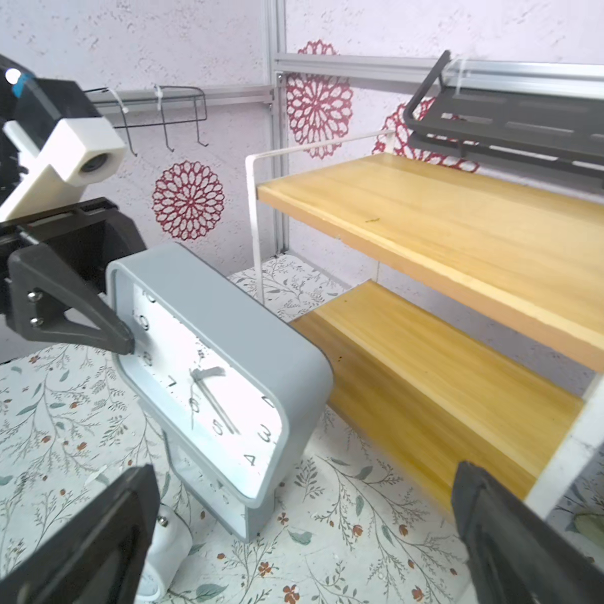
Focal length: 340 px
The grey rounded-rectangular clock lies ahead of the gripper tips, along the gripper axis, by 78 mm.
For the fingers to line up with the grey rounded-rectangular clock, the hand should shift 43 mm left.
